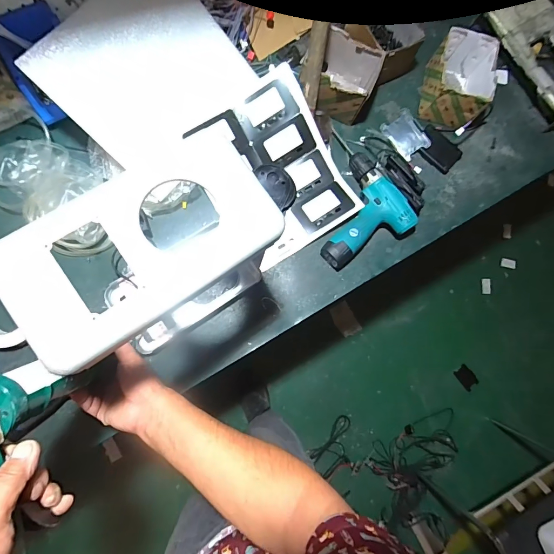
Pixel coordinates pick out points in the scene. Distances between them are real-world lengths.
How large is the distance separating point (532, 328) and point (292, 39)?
1511 mm

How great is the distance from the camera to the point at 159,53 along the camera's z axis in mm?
573

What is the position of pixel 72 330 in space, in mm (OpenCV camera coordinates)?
(-179, 46, 295)

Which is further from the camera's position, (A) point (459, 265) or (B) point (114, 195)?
(A) point (459, 265)

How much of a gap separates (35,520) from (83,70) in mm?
597

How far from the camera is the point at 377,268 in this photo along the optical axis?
2.215 feet

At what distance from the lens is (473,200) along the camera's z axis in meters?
0.712

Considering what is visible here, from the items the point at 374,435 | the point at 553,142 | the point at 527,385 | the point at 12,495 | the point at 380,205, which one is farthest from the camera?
the point at 527,385

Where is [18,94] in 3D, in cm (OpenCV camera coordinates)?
(-45.4, -32.0, 59.1)

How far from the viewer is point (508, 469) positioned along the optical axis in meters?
1.335

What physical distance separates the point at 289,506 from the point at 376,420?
111.4cm

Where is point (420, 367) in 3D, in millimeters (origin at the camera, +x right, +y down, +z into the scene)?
(576, 364, 1355)

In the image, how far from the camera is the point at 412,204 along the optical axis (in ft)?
2.125

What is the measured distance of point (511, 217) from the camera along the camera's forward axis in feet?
4.698

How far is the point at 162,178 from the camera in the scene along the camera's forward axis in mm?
338

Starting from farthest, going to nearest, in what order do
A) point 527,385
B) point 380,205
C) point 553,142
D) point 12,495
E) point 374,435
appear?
point 527,385, point 374,435, point 553,142, point 380,205, point 12,495

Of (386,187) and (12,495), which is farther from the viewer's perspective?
(386,187)

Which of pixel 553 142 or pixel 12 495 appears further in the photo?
pixel 553 142

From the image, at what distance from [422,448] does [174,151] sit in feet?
4.555

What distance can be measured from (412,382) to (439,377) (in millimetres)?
121

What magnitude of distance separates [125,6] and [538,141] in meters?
0.851

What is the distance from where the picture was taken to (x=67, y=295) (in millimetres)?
299

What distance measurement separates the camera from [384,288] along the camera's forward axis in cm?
133.5
